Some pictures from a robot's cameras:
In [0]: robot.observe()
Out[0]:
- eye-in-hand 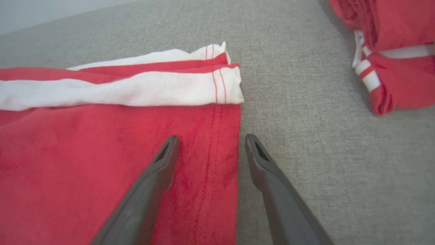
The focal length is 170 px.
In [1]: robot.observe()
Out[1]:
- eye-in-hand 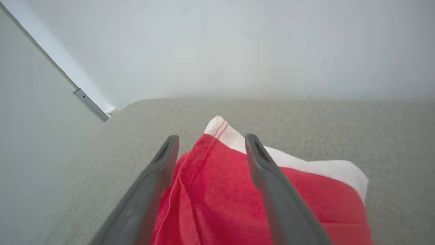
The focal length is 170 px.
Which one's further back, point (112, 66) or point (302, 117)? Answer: point (112, 66)
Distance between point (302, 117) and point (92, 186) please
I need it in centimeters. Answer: approximately 38.0 centimetres
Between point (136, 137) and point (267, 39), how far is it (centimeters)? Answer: approximately 37.2 centimetres
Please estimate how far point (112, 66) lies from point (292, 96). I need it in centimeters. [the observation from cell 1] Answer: approximately 74.7 centimetres
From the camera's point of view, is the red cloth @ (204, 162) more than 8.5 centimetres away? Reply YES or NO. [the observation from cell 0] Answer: YES
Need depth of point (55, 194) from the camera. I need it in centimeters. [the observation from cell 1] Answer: approximately 34.6 centimetres
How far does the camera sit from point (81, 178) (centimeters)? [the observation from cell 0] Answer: approximately 10.9 centimetres
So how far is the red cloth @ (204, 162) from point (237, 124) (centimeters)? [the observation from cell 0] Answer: approximately 3.5 centimetres
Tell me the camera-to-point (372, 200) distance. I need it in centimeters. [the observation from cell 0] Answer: approximately 9.0 centimetres
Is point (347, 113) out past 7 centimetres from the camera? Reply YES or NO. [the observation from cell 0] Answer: YES
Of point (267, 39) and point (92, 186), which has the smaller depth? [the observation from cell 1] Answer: point (92, 186)
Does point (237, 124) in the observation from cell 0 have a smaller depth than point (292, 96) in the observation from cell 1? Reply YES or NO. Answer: YES
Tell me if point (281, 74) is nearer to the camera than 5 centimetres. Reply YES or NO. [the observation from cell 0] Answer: NO
